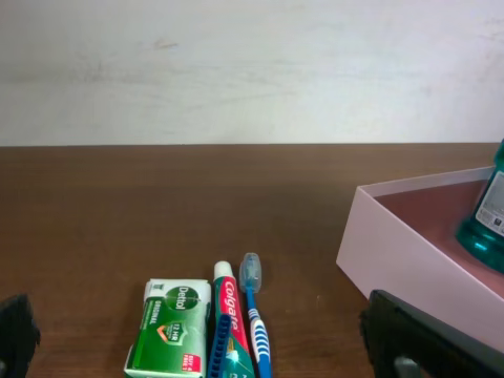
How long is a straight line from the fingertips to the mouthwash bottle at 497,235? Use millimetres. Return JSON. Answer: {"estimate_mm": 374}
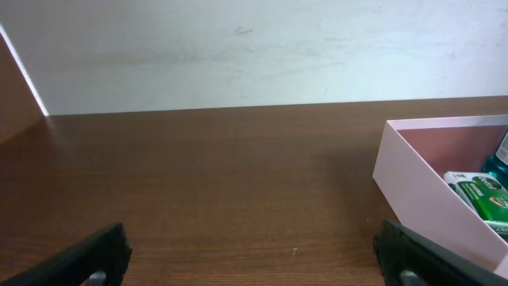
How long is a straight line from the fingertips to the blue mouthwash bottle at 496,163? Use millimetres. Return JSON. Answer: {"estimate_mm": 402}
